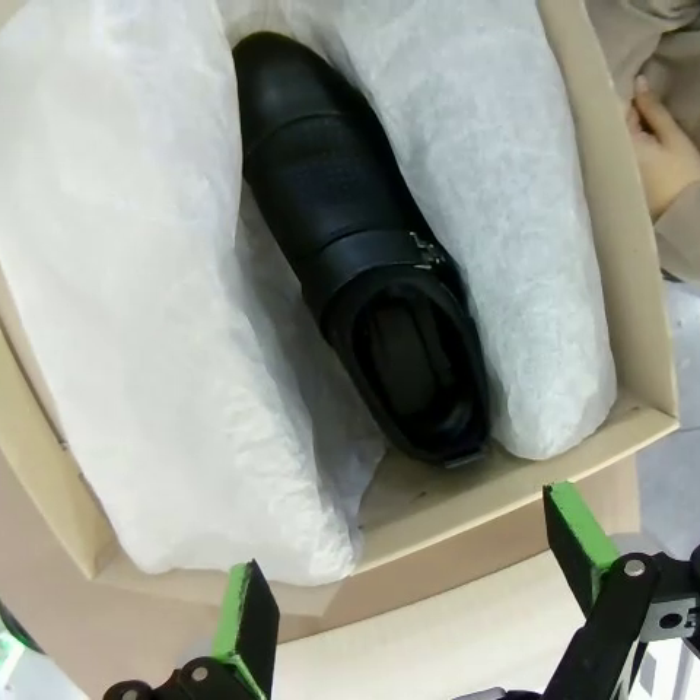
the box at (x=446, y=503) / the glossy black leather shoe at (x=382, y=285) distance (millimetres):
129
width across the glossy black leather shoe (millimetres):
67
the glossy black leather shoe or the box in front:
glossy black leather shoe
